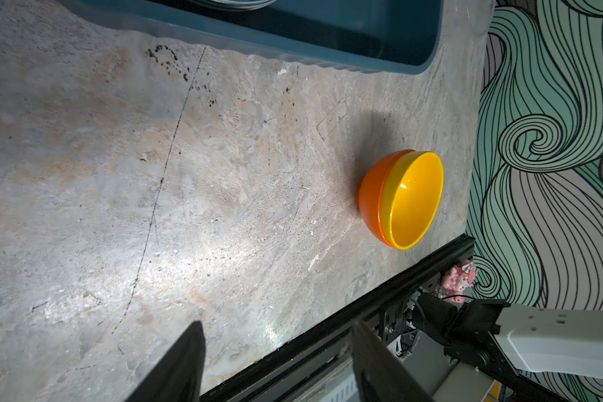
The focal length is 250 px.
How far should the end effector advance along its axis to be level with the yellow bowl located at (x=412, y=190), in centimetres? The gripper's remaining advance to be level with the yellow bowl located at (x=412, y=190) is 23.3 cm.
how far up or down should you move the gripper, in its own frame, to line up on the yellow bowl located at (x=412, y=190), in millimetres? The gripper's vertical error to the yellow bowl located at (x=412, y=190), expressed in its own frame, is 62 mm down.
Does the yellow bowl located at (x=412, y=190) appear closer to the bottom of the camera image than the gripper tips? No.
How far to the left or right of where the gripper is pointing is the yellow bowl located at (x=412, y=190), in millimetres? The TCP must translate sideways to align with the yellow bowl located at (x=412, y=190), by 184 mm to the right.
